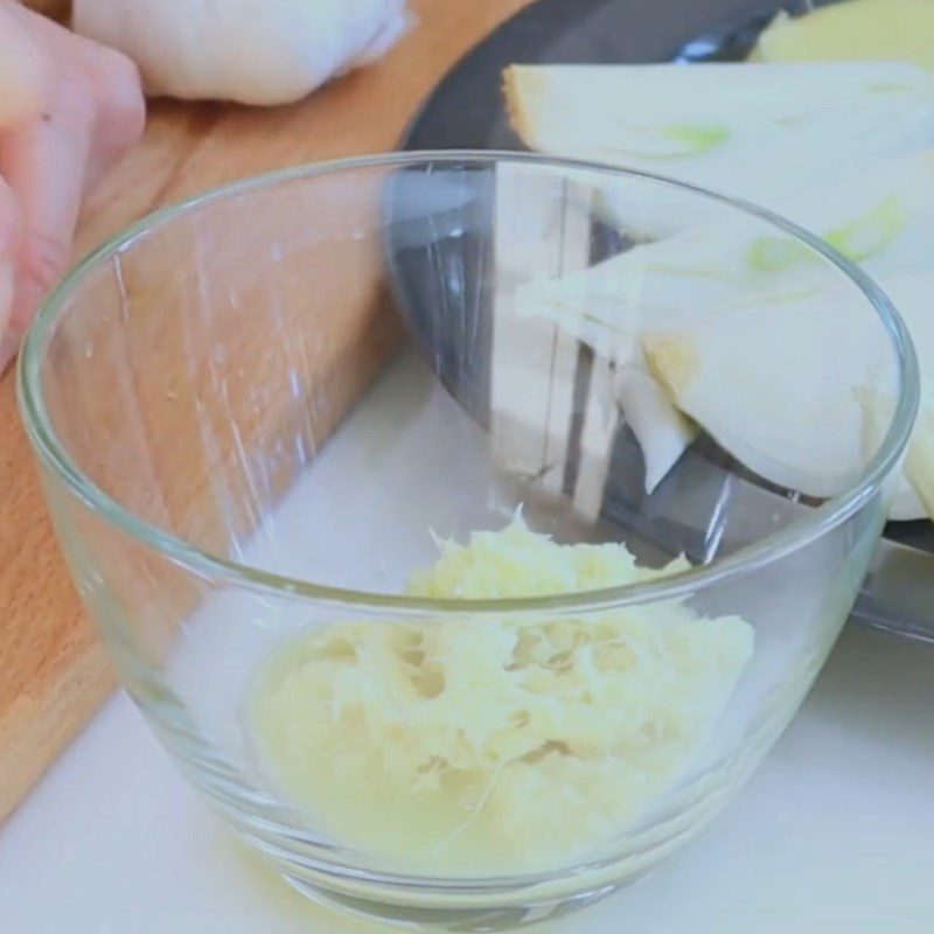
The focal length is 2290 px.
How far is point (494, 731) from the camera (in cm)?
29.6
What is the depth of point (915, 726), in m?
0.339
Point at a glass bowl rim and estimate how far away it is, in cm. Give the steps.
Location: (430, 605)
Endpoints: (16, 381), (906, 430)
Apparent size = √((906 − 16)² + (430 − 381)²) = 891 px
Real size ≈ 11.0 cm
Depth = focal length × real size ÷ apparent size = 2290 × 11.0 ÷ 891 = 28.3 cm
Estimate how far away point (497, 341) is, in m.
0.384
